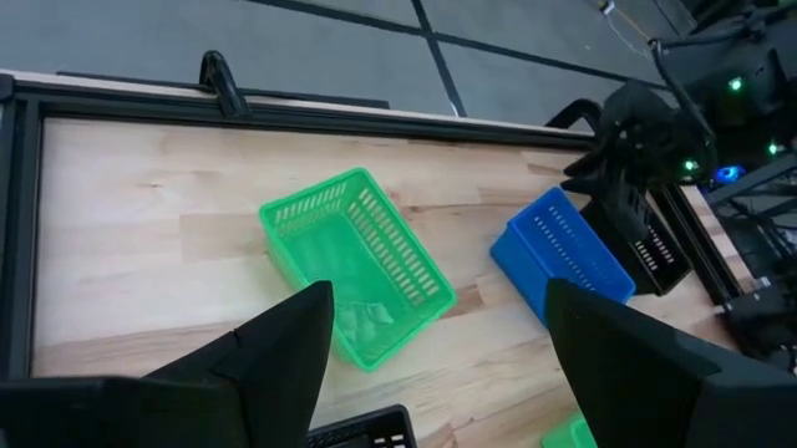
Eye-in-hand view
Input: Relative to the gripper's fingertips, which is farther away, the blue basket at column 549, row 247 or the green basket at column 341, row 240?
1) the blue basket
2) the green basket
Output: 1
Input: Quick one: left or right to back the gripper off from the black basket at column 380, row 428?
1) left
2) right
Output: 2
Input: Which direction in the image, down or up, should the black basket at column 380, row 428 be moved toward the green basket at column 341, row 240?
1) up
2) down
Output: 1
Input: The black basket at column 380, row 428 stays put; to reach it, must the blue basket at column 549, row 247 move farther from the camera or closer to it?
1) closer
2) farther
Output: 1
